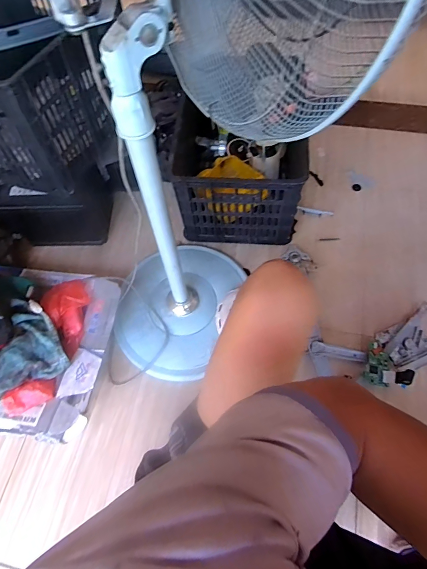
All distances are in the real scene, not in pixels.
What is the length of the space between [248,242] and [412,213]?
47.7 cm

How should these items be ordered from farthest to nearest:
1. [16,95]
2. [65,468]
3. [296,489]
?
[65,468] > [16,95] > [296,489]

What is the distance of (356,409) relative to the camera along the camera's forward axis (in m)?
0.275

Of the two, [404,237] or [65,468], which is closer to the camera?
[65,468]

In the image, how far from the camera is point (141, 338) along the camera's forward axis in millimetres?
887

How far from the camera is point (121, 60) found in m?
0.386

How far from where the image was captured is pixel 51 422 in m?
0.719

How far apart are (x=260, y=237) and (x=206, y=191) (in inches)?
8.98

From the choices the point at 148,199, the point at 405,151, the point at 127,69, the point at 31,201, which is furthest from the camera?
the point at 405,151

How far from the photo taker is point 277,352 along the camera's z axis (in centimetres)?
41.0

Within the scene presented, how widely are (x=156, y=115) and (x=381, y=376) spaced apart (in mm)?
948

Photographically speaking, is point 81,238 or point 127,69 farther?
point 81,238

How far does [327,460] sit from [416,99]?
1.396 m

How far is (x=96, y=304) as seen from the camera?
0.849 meters

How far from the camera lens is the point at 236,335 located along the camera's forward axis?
0.414 m

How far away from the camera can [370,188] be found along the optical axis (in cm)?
106.1

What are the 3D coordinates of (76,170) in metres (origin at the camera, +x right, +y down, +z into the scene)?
(-0.340, -0.283, 0.873)

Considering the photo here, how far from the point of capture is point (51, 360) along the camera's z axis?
2.473ft

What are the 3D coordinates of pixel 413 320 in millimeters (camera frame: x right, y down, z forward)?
(508, 93, 891)

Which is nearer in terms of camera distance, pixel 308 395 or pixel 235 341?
pixel 308 395

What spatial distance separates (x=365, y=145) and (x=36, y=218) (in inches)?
40.17

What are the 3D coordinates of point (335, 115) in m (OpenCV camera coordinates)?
(0.115, -0.160, 0.332)

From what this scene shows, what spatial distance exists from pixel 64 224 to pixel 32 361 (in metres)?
0.456
